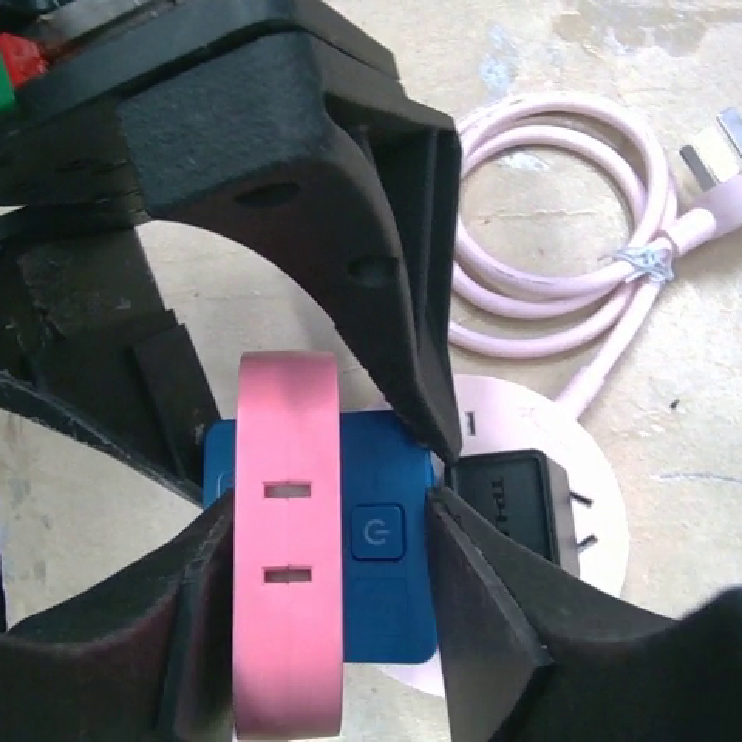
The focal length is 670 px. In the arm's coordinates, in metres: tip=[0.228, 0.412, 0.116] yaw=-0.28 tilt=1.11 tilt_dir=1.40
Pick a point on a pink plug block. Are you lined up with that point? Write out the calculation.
Pink plug block: at (289, 444)
Going straight down, the gripper lands at: (341, 499)
Offset right in the picture ≈ 0.001 m
Offset up in the picture ≈ 0.004 m
Picture right, in the arm's axes = (cos(yaw), sin(yaw)) = (cos(-0.28), sin(-0.28)) = (0.961, -0.276)
Picture up, in the arm's axes = (-sin(yaw), cos(yaw)) = (0.276, 0.961)
Move = offset right × picture right + offset up × picture up = 0.001 × (0.961, -0.276) + 0.004 × (0.276, 0.961) = (0.002, 0.004) m
Target = tip + move = (0.228, 0.412) + (0.002, 0.004) = (0.230, 0.416) m
Distance to move = √(0.002² + 0.004²) = 0.004 m
Lined up (within 0.02 m)? 0.004 < 0.02, so yes
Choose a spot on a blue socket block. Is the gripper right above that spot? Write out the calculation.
Blue socket block: at (384, 459)
Going straight down, the gripper lands at: (341, 499)
Offset right in the picture ≈ 0.009 m
Offset up in the picture ≈ 0.010 m
Picture right, in the arm's axes = (cos(yaw), sin(yaw)) = (cos(-0.28), sin(-0.28)) = (0.961, -0.276)
Picture up, in the arm's axes = (-sin(yaw), cos(yaw)) = (0.276, 0.961)
Move = offset right × picture right + offset up × picture up = 0.009 × (0.961, -0.276) + 0.010 × (0.276, 0.961) = (0.011, 0.007) m
Target = tip + move = (0.228, 0.412) + (0.011, 0.007) = (0.239, 0.419) m
Distance to move = √(0.011² + 0.007²) = 0.013 m
Lined up (within 0.02 m)? 0.013 < 0.02, so yes
